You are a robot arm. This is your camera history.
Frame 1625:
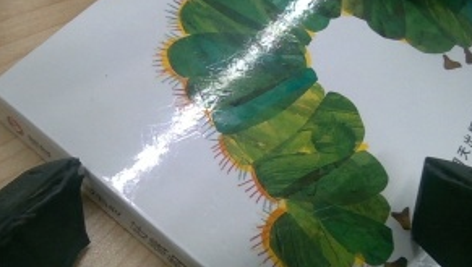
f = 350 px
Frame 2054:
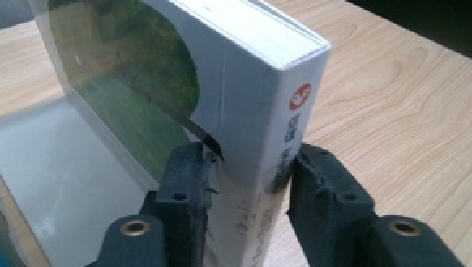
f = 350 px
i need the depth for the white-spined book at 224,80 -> 7.9 centimeters
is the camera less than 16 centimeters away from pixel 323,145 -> No
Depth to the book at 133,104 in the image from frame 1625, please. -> 8.7 centimeters
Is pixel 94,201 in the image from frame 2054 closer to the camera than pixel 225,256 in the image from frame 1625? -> No
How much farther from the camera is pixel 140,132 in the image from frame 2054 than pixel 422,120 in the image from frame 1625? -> 4.9 centimeters
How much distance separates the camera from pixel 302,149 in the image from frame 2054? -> 9.6 centimeters
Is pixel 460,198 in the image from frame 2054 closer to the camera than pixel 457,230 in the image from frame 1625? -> No
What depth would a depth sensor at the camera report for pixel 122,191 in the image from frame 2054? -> 19.2 centimeters
